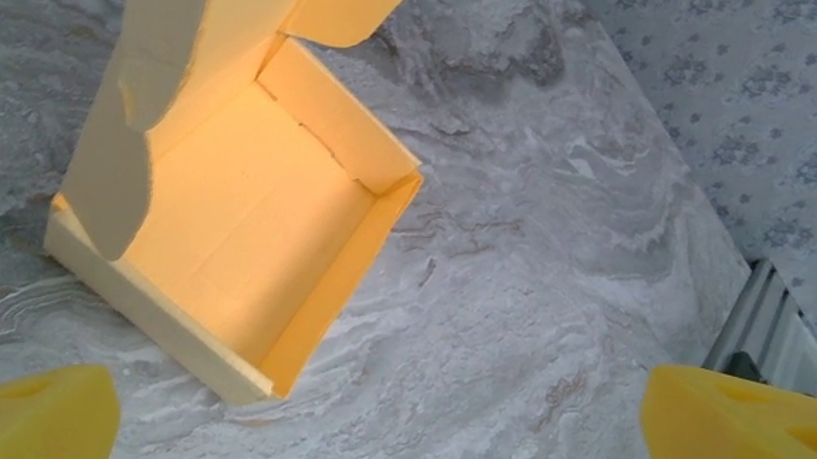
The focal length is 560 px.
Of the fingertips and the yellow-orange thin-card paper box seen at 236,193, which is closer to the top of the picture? the yellow-orange thin-card paper box seen at 236,193
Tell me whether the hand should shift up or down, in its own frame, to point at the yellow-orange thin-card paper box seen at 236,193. down
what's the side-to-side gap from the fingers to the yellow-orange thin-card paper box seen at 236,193 0.071 meters left
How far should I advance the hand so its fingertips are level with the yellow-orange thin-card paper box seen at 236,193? 0.182 meters
